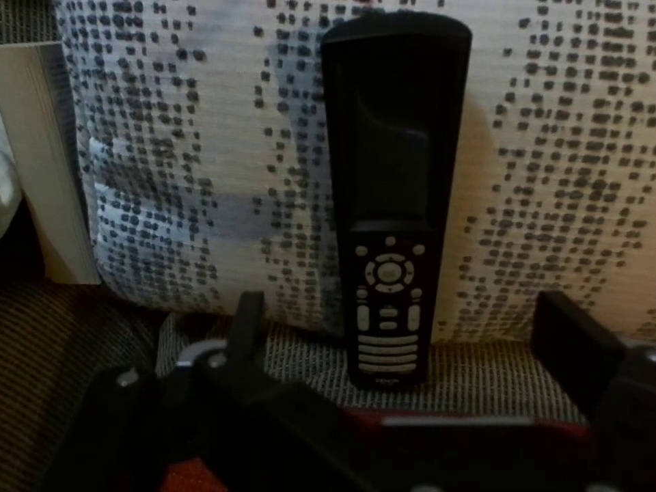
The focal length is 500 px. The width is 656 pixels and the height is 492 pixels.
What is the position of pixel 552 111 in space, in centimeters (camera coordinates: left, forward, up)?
(-10.9, 24.9, 6.6)

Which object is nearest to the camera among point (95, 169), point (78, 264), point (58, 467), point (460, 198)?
point (58, 467)

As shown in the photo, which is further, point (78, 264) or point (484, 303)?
point (78, 264)

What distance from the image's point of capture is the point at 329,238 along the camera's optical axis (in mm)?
282

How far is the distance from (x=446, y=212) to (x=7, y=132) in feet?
0.937

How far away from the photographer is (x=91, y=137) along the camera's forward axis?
0.958ft

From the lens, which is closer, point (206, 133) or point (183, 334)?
point (206, 133)

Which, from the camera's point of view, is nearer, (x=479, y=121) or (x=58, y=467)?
(x=58, y=467)

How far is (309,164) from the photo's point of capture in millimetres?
261

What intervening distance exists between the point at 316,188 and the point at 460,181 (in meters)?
0.075

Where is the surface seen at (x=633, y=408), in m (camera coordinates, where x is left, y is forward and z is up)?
(-0.055, 0.092, -0.029)

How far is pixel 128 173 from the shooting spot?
0.290m

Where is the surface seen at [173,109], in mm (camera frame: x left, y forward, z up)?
(80, 257, 71)

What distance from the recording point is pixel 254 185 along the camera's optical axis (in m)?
0.269

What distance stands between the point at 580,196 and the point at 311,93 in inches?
5.89

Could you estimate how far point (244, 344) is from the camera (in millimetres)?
125

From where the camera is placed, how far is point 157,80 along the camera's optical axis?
25.2 cm

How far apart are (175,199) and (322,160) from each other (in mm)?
94

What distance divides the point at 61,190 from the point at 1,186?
0.122 feet

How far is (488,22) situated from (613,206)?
0.118 metres

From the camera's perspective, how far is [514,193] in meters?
0.268

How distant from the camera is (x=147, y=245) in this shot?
0.308 m

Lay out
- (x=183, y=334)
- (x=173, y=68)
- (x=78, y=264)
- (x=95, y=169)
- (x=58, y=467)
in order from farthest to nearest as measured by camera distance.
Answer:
(x=183, y=334), (x=78, y=264), (x=95, y=169), (x=173, y=68), (x=58, y=467)
